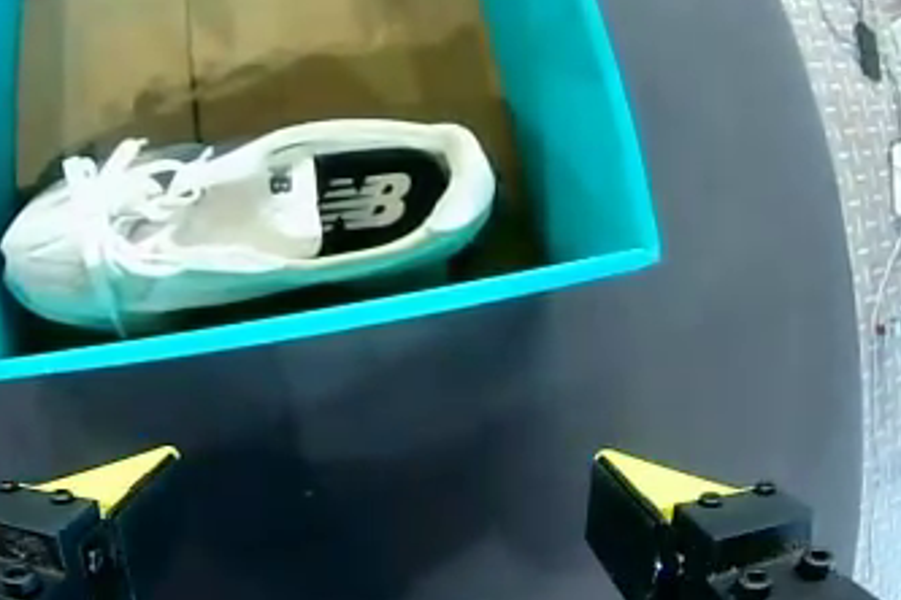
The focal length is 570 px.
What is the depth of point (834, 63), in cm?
130.3
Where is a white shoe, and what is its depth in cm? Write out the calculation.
Pixel: (252, 222)
Opposite edges: (232, 144), (264, 298)
Span in pixels = sqrt((264 - 232)^2 + (298 - 144)^2) = 157 px
Physical span: about 7.6 cm
Distance from the camera = focal length * physical span / span in pixels = 570 * 7.6 / 157 = 27.6 cm
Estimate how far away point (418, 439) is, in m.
0.354
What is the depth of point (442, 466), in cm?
35.4
